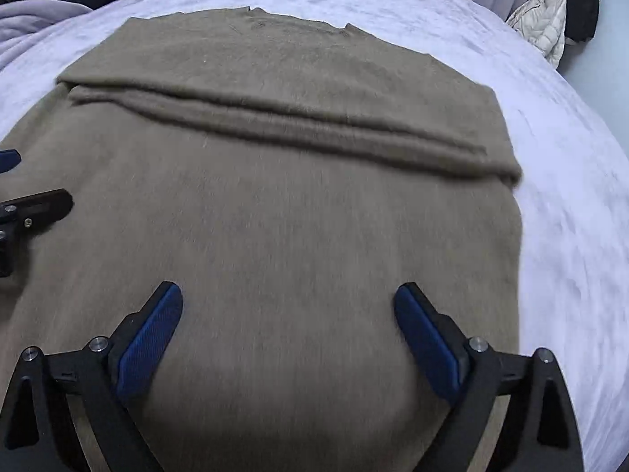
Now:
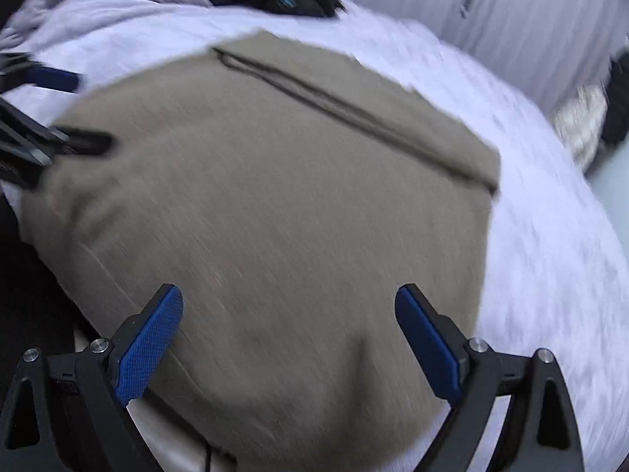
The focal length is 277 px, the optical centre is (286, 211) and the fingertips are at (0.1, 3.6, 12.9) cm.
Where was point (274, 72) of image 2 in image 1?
[129, 89]
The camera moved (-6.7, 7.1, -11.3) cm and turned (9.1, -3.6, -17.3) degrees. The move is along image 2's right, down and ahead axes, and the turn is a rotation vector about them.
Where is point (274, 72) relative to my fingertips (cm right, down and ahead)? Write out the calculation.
In image 1: (129, 89)
Lens distortion: too large to triangulate
Estimated depth ≈ 30.4 cm
Right of the camera ≈ -1.5 cm
Down from the camera ≈ -16.6 cm
Offset = (right, down, depth) - fingertips = (-1.5, -16.6, 30.4) - (0.1, 3.6, 12.9) = (-1.6, -20.2, 17.5) cm
Between the fingers? no
